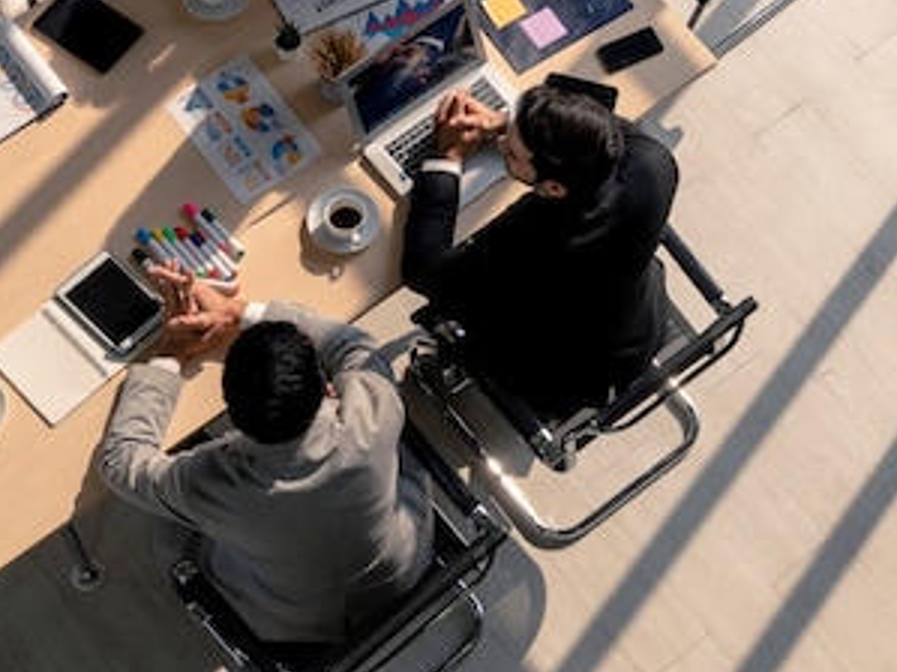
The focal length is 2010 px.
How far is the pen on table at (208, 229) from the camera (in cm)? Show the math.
Opposite edges: (179, 213), (245, 253)
Actual size parallel to the image plane ≈ 15.5 cm
Apparent size = √((245 − 179)² + (253 − 213)²) = 77 px
Distance from the camera = focal length × actual size / apparent size = 2010 × 15.5 / 77 = 404.6 cm
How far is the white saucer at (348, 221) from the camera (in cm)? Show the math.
Opposite edges: (304, 224), (382, 224)
Actual size parallel to the image plane ≈ 15.9 cm
Apparent size = 382 − 304 = 78 px
Distance from the camera = focal length × actual size / apparent size = 2010 × 15.9 / 78 = 409.7 cm
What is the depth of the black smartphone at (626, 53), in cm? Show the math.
Opposite edges: (599, 63), (660, 38)
Actual size parallel to the image plane ≈ 14.2 cm
Apparent size = √((660 − 599)² + (63 − 38)²) = 66 px
Distance from the camera = focal length × actual size / apparent size = 2010 × 14.2 / 66 = 432.5 cm
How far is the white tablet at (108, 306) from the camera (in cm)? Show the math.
Opposite edges: (79, 271), (147, 341)
Actual size parallel to the image plane ≈ 19.1 cm
Apparent size = √((147 − 79)² + (341 − 271)²) = 98 px
Distance from the camera = focal length × actual size / apparent size = 2010 × 19.1 / 98 = 391.7 cm
